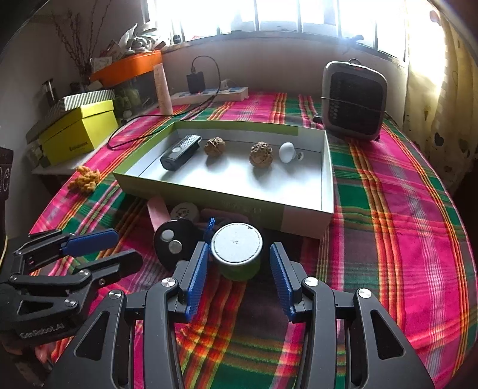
foreground pick, the white lid near x=236, y=245 vs the yellow box near x=97, y=124: The white lid
the white lid near x=236, y=245 width, estimated: 3.4 cm
the small heater near x=354, y=91 observed depth: 21.1 cm
